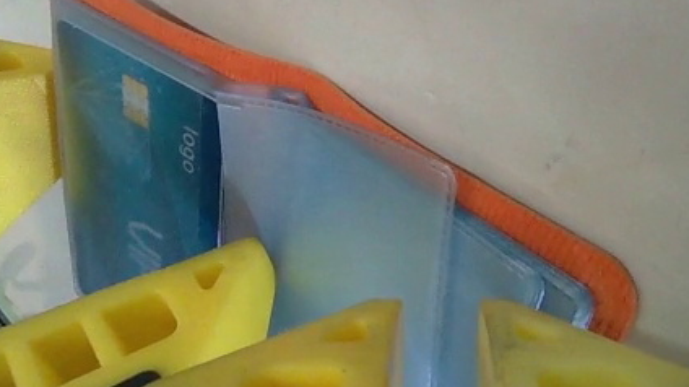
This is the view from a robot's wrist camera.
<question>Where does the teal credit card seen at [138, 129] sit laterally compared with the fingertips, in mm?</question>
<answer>left 66</answer>
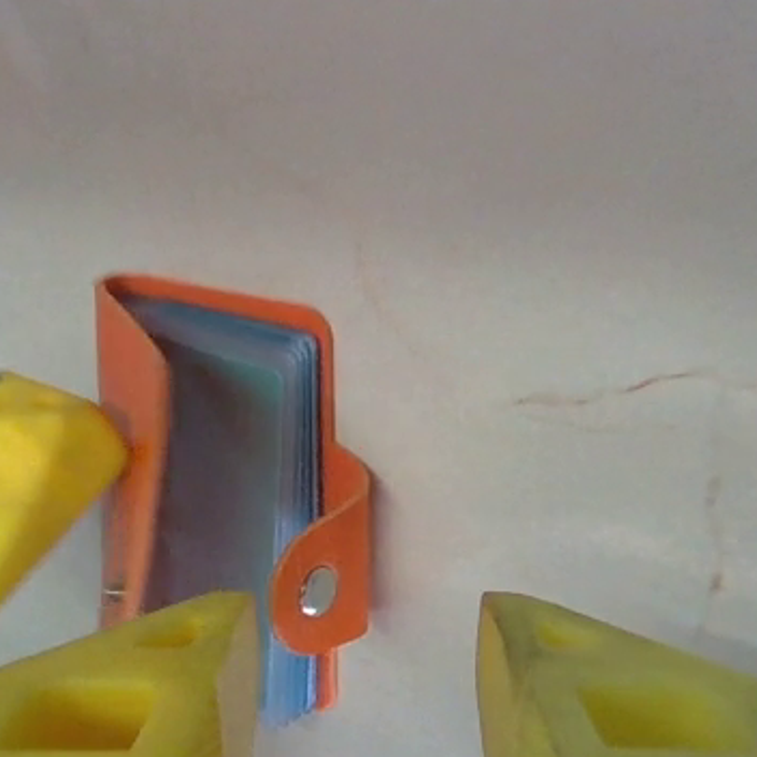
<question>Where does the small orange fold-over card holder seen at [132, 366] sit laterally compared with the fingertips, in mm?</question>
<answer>left 57</answer>
